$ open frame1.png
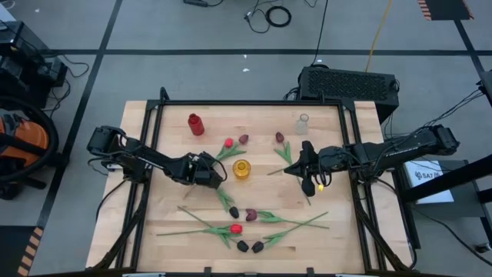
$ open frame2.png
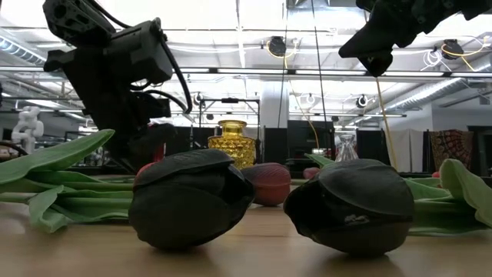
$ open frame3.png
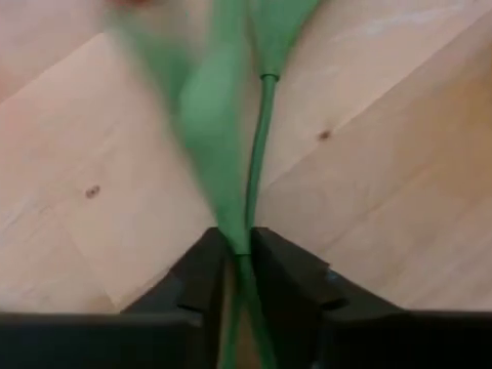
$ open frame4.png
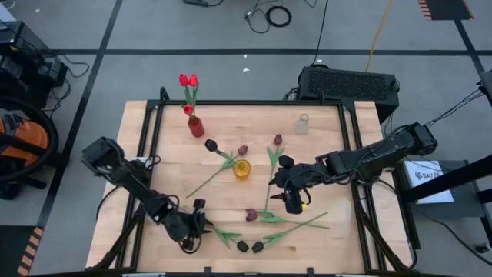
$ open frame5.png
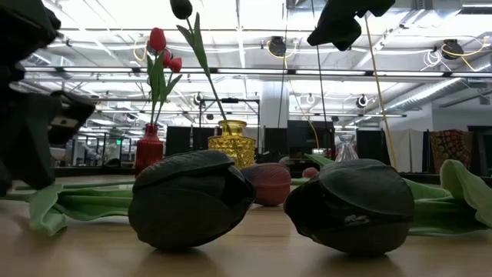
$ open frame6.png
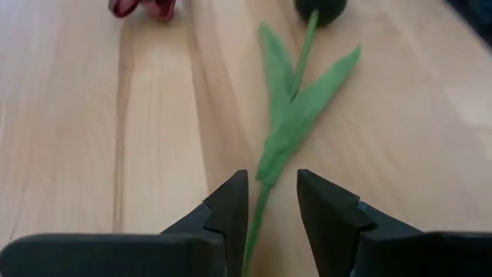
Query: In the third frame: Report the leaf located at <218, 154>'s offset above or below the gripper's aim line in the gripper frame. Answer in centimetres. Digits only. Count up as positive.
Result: +2.6
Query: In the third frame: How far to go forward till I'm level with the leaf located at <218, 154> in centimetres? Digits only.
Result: 1.9
